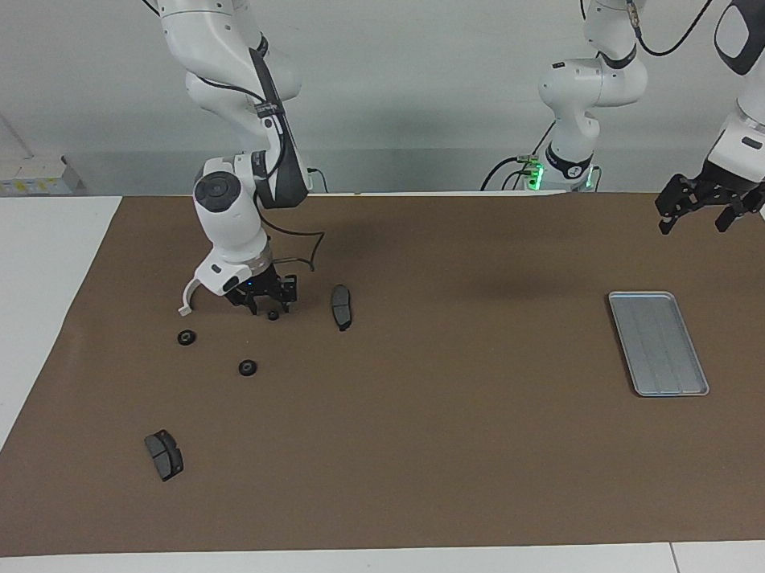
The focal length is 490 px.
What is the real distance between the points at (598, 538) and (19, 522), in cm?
92.3
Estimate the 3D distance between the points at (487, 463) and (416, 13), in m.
1.315
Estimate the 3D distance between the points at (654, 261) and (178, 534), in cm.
107.9
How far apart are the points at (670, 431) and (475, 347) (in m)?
0.386
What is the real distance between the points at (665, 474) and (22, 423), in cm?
113.5
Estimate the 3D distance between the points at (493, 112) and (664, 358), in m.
1.146
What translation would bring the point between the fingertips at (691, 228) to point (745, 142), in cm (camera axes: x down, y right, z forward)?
-7.6, -4.0, -18.8
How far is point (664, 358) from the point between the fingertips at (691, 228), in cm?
32.3
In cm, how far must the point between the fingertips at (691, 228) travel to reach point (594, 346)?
32.4
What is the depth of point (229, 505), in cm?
80.9
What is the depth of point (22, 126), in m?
1.741
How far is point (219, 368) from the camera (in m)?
0.951
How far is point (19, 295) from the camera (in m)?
1.043
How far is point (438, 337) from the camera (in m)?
1.005
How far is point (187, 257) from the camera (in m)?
1.109
